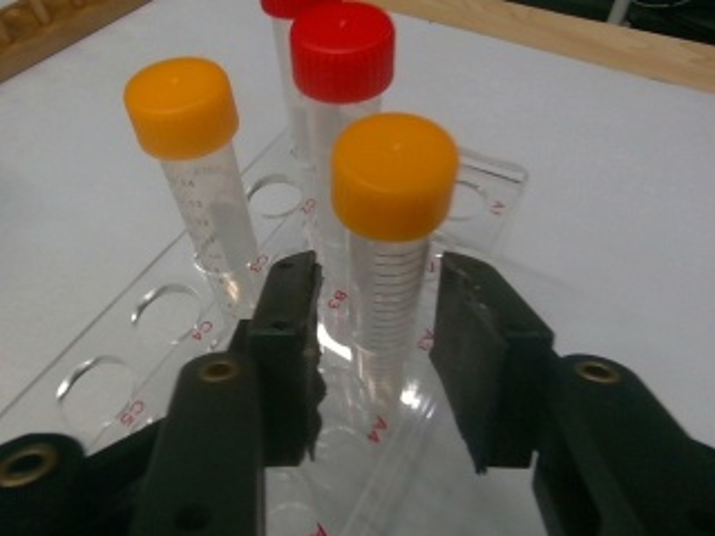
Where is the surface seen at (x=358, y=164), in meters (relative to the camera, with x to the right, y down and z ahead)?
(0.000, -0.016, 0.077)

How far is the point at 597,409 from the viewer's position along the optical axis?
6.4 centimetres

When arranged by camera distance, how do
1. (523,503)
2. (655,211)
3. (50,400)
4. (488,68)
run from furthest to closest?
(488,68) > (655,211) > (50,400) > (523,503)

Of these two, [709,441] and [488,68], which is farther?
[488,68]

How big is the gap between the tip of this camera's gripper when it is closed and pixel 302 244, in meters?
0.116

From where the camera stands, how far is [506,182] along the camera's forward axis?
0.808ft

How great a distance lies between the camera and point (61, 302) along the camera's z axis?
0.680 feet

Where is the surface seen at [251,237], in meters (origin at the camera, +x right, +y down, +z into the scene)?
(-0.024, -0.007, 0.109)

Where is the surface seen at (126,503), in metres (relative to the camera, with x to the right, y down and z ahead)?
(-0.031, 0.031, 0.062)

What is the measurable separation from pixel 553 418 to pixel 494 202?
17.8 centimetres

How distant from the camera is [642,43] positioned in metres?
0.358

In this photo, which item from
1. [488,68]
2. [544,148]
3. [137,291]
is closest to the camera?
[137,291]

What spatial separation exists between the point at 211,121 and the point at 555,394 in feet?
0.248

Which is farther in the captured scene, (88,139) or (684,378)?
(88,139)

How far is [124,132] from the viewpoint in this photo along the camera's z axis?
0.280m

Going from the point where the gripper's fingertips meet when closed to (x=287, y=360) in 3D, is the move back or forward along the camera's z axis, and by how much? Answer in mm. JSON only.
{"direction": "back", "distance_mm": 39}

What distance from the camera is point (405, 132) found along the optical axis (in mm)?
67

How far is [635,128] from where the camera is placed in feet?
0.884

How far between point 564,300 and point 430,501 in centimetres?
9.9

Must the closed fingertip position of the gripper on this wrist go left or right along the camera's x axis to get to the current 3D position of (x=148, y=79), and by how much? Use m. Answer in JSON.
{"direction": "left", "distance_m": 0.043}

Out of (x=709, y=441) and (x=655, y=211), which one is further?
(x=655, y=211)

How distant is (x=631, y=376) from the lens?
0.072 metres

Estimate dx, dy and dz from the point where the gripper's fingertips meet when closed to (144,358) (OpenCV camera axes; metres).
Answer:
(-0.088, 0.030, 0.078)

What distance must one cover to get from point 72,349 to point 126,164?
0.116 m

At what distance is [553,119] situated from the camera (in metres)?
0.276

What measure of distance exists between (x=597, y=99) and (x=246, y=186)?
0.677 ft

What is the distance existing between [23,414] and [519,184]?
0.238 m
